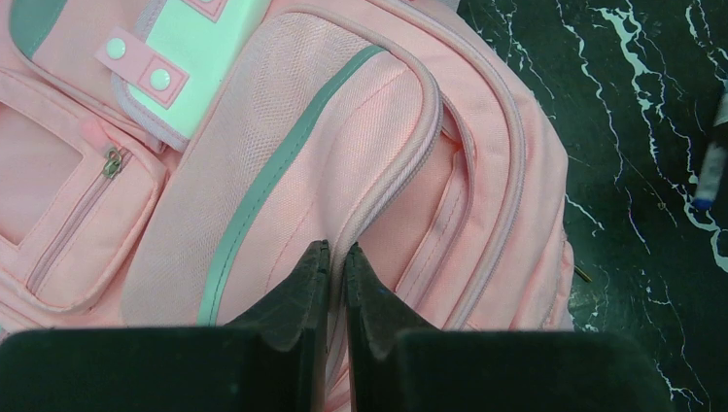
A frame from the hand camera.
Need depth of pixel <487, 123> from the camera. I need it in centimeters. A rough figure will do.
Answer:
22cm
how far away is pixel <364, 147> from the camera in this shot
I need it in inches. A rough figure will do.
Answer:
6in
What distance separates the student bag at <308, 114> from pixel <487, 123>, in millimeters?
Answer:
97mm
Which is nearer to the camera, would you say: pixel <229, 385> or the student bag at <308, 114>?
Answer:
Pixel <229, 385>
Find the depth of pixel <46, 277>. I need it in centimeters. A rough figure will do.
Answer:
23cm
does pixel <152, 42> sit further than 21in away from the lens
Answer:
No
